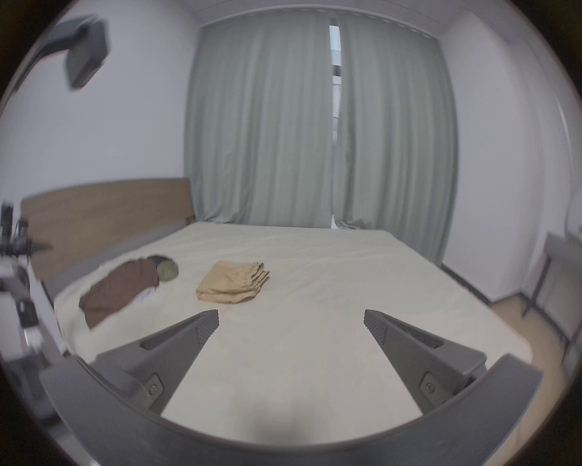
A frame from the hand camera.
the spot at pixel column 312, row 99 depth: 1.13 m.
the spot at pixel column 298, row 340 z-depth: 0.36 m.
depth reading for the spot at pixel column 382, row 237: 1.20 m.
